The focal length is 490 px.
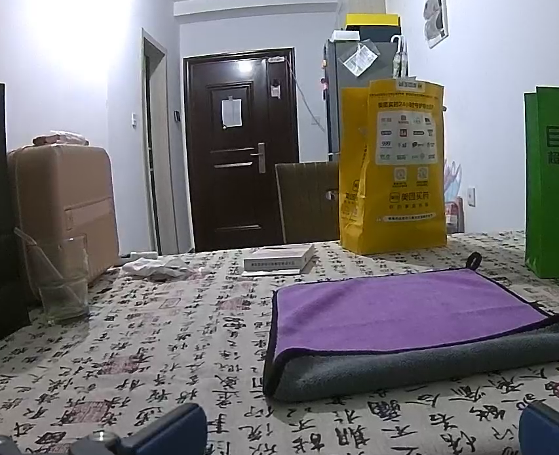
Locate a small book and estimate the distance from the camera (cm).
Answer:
(278,259), 78.7 cm

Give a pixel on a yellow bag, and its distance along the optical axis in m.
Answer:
(393, 164), 0.831 m

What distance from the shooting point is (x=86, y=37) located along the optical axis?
295.6 centimetres

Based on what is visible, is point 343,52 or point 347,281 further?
point 343,52

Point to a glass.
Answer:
(56,276)

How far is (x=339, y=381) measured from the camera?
346 mm

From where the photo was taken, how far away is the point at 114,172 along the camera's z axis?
313.8cm

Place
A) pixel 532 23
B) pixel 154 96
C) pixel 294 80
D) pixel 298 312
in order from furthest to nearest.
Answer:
pixel 294 80 > pixel 154 96 > pixel 532 23 > pixel 298 312

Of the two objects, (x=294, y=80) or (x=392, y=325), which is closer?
(x=392, y=325)

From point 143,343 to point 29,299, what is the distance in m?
0.262

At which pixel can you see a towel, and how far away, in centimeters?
(420, 327), 46.3 centimeters

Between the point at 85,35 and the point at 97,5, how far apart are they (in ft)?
0.721

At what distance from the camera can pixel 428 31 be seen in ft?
8.813

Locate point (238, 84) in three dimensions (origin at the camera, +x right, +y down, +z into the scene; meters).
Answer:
(-0.473, -1.525, 5.092)

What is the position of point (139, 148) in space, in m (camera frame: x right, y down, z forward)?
(-1.104, -0.632, 3.716)

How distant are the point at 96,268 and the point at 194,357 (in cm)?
43.0

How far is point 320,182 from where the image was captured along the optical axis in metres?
1.616

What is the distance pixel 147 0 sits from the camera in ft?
12.556

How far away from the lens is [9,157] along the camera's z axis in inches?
25.34

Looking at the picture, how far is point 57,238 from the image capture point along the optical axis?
66.0 centimetres

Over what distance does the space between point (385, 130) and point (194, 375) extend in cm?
57.2
